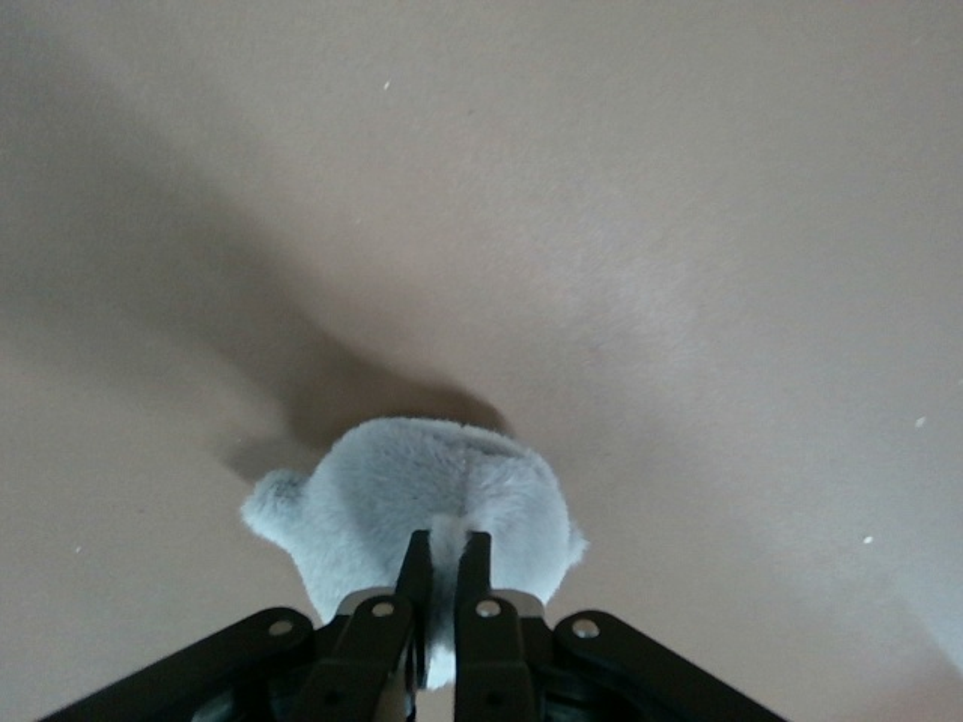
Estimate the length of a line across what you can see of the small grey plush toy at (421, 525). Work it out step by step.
Physical size ~ 7.9 cm
Endpoints: (318, 611), (519, 445)
Size in the image = sqrt((519 - 318)**2 + (611 - 445)**2) = 261 px
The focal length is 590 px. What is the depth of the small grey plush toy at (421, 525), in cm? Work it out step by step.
Depth = focal length * physical size / size in the image = 590 * 7.9 / 261 = 17.9 cm
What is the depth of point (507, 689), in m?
0.087
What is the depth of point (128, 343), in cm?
18.3
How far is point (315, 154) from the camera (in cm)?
17.0
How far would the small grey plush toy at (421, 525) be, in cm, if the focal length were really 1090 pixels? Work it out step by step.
Depth = focal length * physical size / size in the image = 1090 * 7.9 / 261 = 33.0 cm
